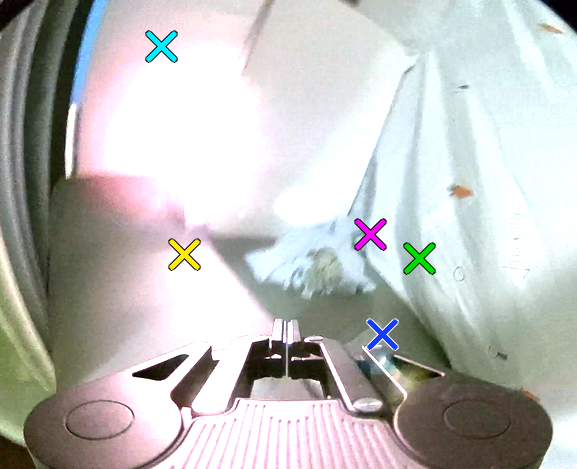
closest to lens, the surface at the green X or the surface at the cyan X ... The surface at the cyan X.
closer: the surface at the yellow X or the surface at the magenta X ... The surface at the yellow X.
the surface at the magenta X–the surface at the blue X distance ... 0.304m.
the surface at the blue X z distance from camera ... 0.551m.
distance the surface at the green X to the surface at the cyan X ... 0.739m.
